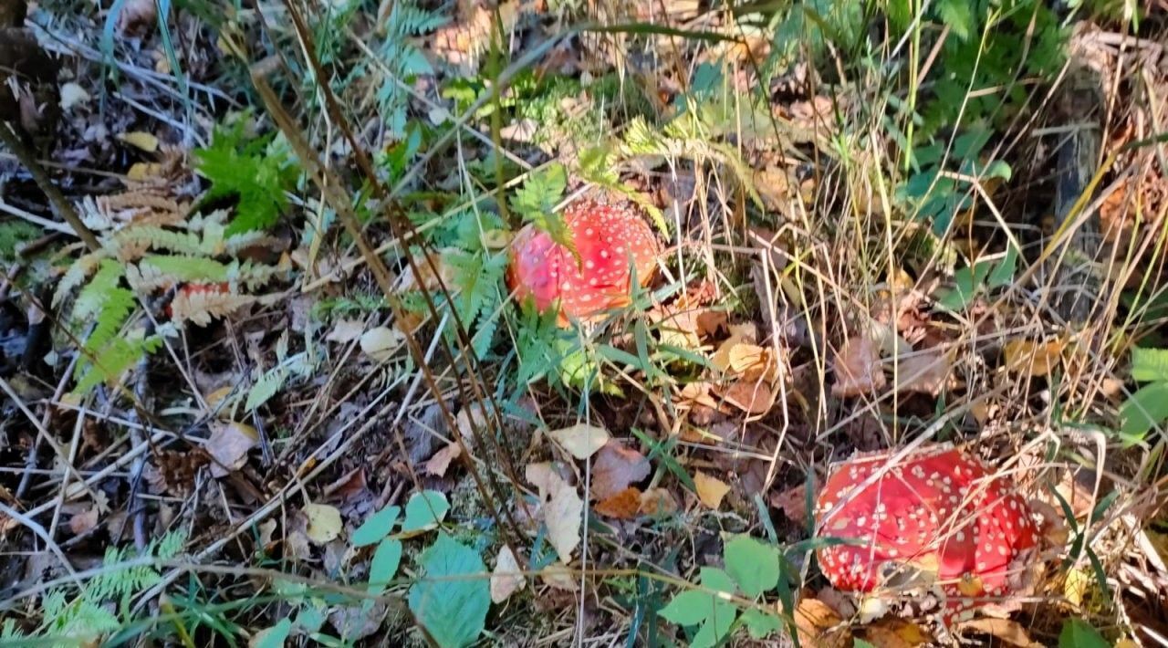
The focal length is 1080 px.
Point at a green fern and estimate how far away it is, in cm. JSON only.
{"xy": [246, 176], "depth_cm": 89.4}
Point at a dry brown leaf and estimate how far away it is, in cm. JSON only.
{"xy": [558, 508], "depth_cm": 71.1}
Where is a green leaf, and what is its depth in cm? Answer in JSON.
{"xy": [545, 202], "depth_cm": 79.7}
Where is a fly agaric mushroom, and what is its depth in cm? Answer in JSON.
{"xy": [925, 527], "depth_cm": 62.3}
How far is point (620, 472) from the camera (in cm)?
74.5
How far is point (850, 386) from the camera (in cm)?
74.5
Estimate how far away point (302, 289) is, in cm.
88.2
